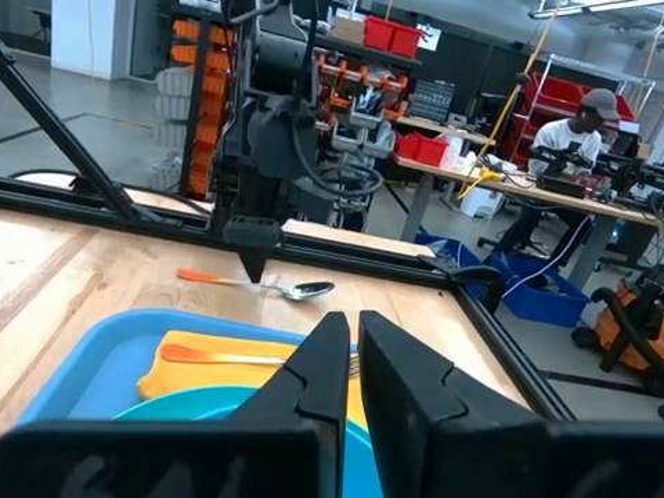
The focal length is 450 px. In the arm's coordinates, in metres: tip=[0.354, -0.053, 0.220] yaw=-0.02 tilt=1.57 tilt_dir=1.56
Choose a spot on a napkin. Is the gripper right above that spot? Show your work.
Napkin: at (173, 375)
Where the gripper would land: below the picture
Error right in the picture ≈ -0.086 m
Error up in the picture ≈ 0.230 m
Picture right, in the arm's axes = (cos(yaw), sin(yaw)) = (cos(-0.02), sin(-0.02)) = (1.000, -0.020)
Picture up, in the arm's axes = (-sin(yaw), cos(yaw)) = (0.020, 1.000)
Move = error right * picture right + error up * picture up = -0.086 * (1.000, -0.020) + 0.230 * (0.020, 1.000) = (-0.081, 0.232) m
Target = tip + move = (0.354, -0.053) + (-0.081, 0.232) = (0.273, 0.179) m
Length of the move = sqrt((-0.081)^2 + 0.232^2) = 0.246 m
Lined up (within 0.02 m)? 0.246 >= 0.02, so no
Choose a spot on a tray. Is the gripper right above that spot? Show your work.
Tray: at (90, 392)
Where the gripper would land: below the picture
Error right in the picture ≈ -0.146 m
Error up in the picture ≈ 0.207 m
Picture right, in the arm's axes = (cos(yaw), sin(yaw)) = (cos(-0.02), sin(-0.02)) = (1.000, -0.020)
Picture up, in the arm's axes = (-sin(yaw), cos(yaw)) = (0.020, 1.000)
Move = error right * picture right + error up * picture up = -0.146 * (1.000, -0.020) + 0.207 * (0.020, 1.000) = (-0.142, 0.210) m
Target = tip + move = (0.354, -0.053) + (-0.142, 0.210) = (0.212, 0.157) m
Length of the move = sqrt((-0.142)^2 + 0.210^2) = 0.254 m
Lined up (within 0.02 m)? 0.254 >= 0.02, so no
